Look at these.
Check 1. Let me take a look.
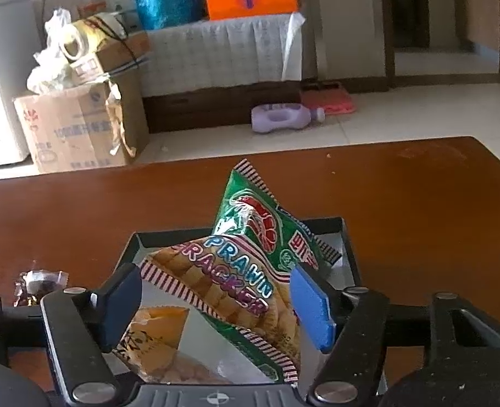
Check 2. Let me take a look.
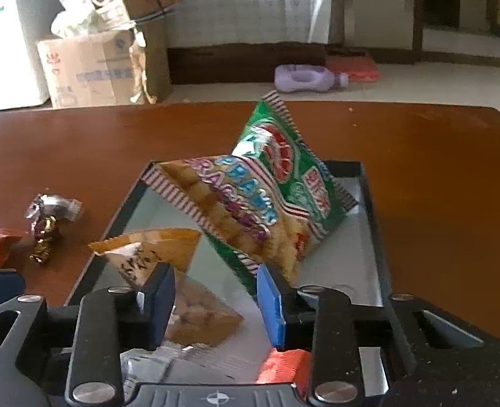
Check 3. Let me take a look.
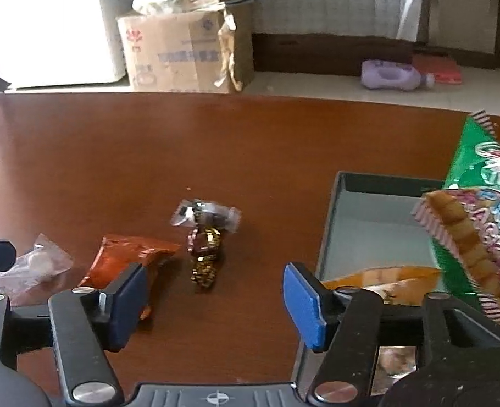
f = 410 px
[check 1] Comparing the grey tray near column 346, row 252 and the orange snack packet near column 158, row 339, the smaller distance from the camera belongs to the orange snack packet.
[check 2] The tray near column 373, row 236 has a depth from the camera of 250 millimeters.
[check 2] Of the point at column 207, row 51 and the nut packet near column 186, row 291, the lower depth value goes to the nut packet near column 186, row 291.
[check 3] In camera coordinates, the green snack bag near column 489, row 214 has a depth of 171 millimeters.
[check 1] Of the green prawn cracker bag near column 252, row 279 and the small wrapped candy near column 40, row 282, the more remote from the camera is the small wrapped candy.
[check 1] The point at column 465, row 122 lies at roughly 1764 millimeters from the camera.
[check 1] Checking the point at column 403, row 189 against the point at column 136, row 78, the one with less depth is the point at column 403, row 189.
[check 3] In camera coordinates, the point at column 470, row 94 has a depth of 1631 millimeters.
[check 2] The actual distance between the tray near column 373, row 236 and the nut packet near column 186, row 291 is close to 119 millimeters.
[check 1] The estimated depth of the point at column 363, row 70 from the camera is 2196 millimeters.
